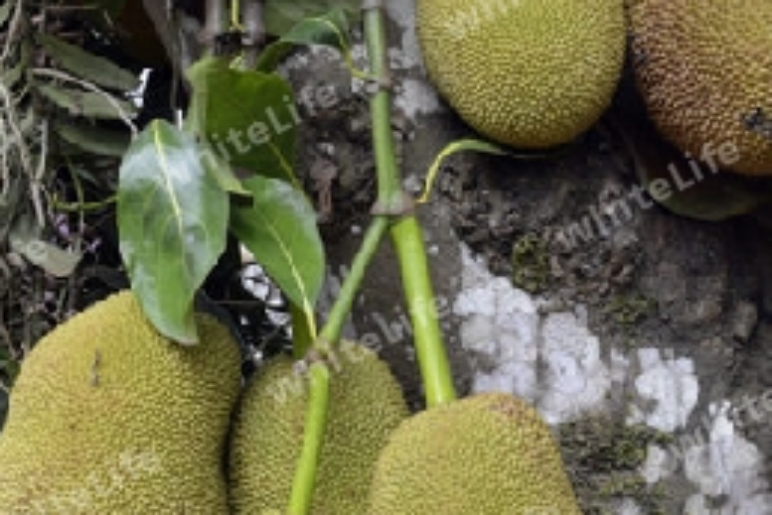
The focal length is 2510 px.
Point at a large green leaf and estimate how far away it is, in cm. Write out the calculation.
Location: (171, 224)
Edges: (162, 120), (174, 337)
Apparent size = sqrt((174 - 162)^2 + (337 - 120)^2) = 217 px
True size ≈ 17.0 cm
Distance from the camera = focal length * true size / apparent size = 2510 * 17.0 / 217 = 196.6 cm
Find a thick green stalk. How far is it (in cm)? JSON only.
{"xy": [394, 192], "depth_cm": 196.5}
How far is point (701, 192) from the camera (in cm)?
202.6
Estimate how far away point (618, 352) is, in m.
1.965
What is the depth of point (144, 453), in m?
1.883
